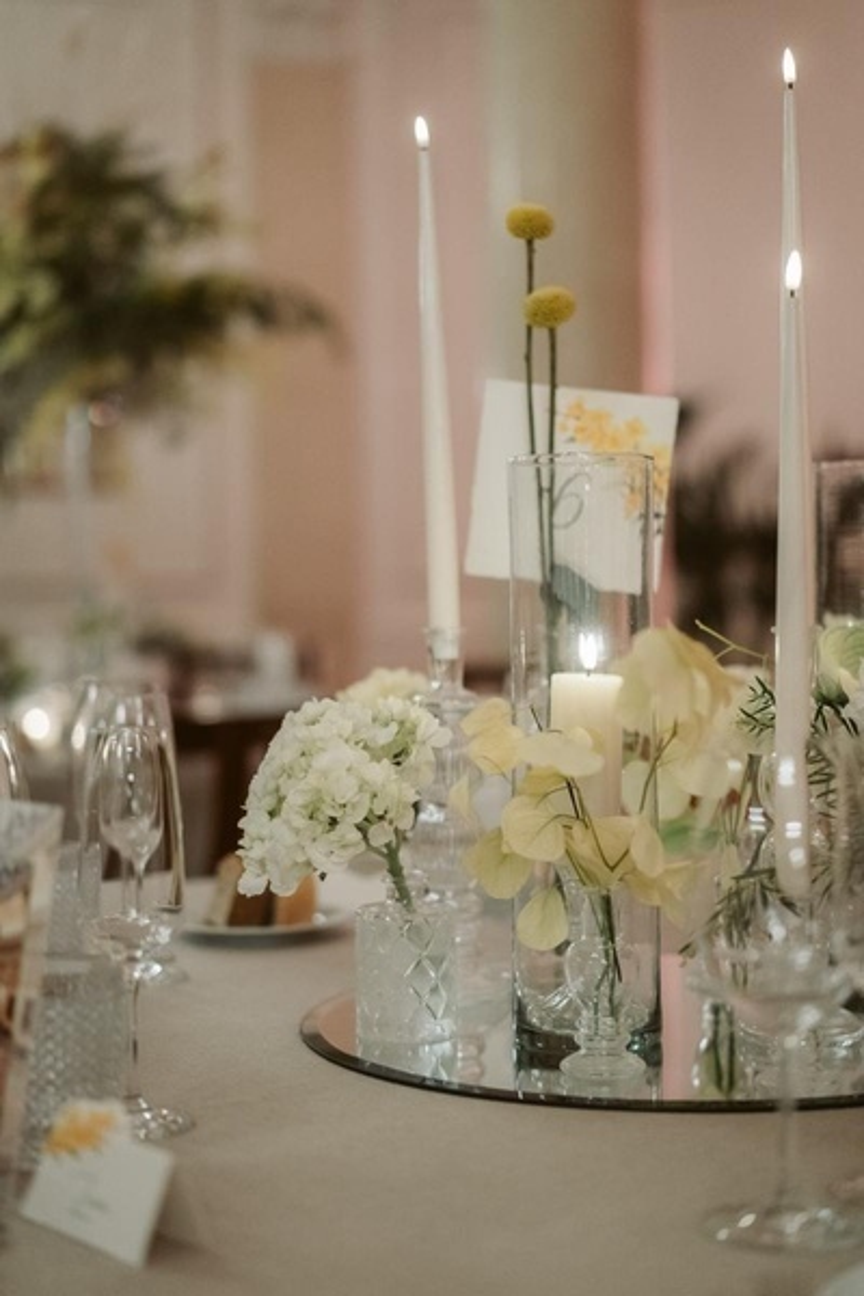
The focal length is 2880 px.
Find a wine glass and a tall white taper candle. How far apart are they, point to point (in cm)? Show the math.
Wine glass: pixel (130, 921), depth: about 139.8 cm
Tall white taper candle: pixel (793, 601), depth: about 130.9 cm
Offset across the image: about 34.7 cm
Depth offset = 139.8 - 130.9 = 8.9 cm
Total distance = sqrt(offset across the image^2 + depth offset^2) = sqrt(34.7^2 + 8.9^2) = 35.8 cm
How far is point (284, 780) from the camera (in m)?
1.41
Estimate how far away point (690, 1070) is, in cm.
141.7
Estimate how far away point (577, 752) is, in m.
1.37
